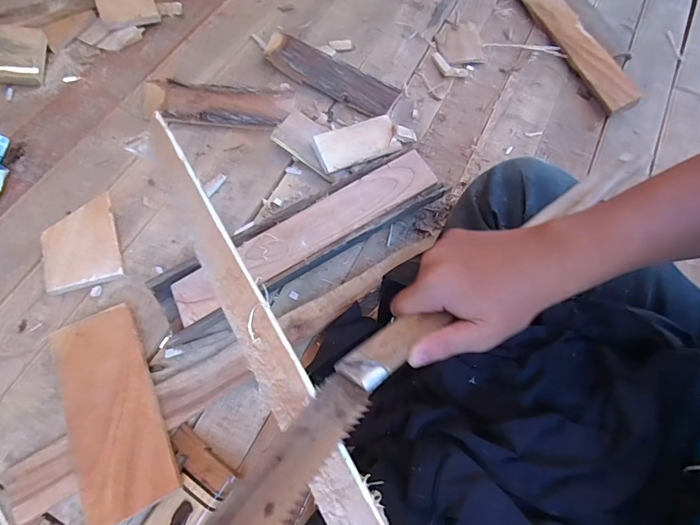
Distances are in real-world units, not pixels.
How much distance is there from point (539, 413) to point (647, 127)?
0.64 meters

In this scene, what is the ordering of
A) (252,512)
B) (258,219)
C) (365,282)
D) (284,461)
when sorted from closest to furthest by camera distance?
(252,512), (284,461), (365,282), (258,219)

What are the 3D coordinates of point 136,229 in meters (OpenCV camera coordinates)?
(-0.310, -0.047, 0.598)

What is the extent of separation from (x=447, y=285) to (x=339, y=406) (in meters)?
0.11

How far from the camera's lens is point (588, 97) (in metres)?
0.76

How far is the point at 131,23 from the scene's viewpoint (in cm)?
75.2

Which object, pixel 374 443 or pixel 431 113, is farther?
pixel 431 113

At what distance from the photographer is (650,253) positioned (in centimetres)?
28.3

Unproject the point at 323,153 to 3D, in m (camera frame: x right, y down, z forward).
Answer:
(-0.041, -0.162, 0.627)

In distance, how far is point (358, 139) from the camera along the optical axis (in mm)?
658

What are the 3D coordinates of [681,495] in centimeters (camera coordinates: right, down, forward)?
(25.5, 18.0, 32.2)

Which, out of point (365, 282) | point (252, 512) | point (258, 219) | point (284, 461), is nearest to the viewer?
point (252, 512)

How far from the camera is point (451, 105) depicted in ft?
2.44

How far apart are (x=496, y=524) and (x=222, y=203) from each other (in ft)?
1.71

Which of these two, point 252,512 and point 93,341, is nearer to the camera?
point 252,512

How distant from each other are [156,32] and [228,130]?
0.894ft

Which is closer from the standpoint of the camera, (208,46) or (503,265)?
(503,265)

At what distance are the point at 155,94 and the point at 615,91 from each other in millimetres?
784

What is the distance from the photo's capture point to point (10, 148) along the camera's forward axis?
641mm

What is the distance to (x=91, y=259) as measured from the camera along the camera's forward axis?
0.56m

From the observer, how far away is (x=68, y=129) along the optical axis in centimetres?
67.1

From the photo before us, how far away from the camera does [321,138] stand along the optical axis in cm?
62.8

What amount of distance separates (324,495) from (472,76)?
29.23 inches
